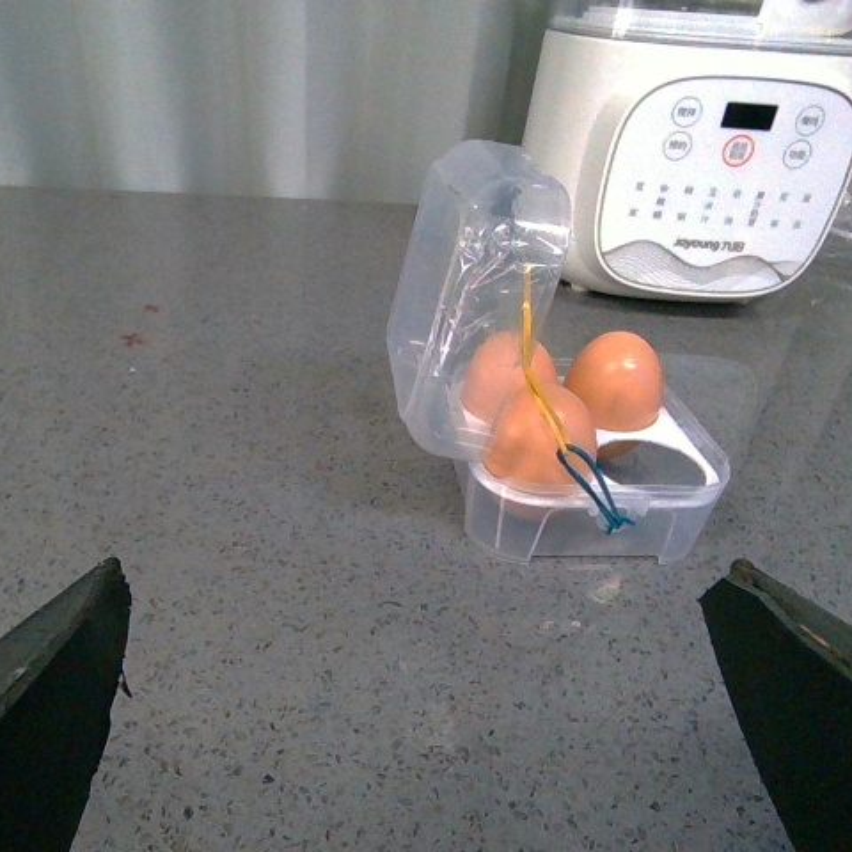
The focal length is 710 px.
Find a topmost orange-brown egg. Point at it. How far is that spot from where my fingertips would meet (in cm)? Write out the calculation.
Where the fingertips would meet: at (416, 586), depth ≈ 10.2 cm
Topmost orange-brown egg: at (616, 371), depth ≈ 28.8 cm
Ahead = object depth − fingertip depth = 28.8 − 10.2 = 18.6 cm
Right of the fingertips ≈ 9.8 cm
Down from the fingertips ≈ -4.8 cm
Straight-line distance = √(ahead² + right² + down²) = √(18.6² + 9.8² + (-4.8)²) = 21.6 cm
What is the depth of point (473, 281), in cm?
20.5
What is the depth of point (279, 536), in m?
0.273
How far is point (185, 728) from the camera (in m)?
0.201
